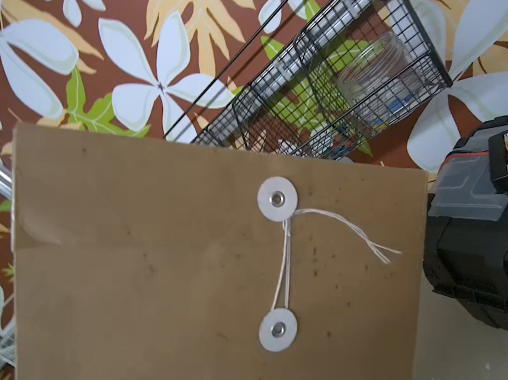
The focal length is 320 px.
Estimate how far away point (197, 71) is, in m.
0.516
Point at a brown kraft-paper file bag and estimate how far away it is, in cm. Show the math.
Position in the image: (214, 280)
Edge pixels: (16, 316), (416, 325)
Size in the image = sqrt((416 - 16)**2 + (325 - 316)**2) = 400 px
Real size ~ 21.0 cm
Distance = focal length * real size / size in the image = 320 * 21.0 / 400 = 16.8 cm
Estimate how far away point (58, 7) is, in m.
0.487
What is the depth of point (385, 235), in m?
0.194
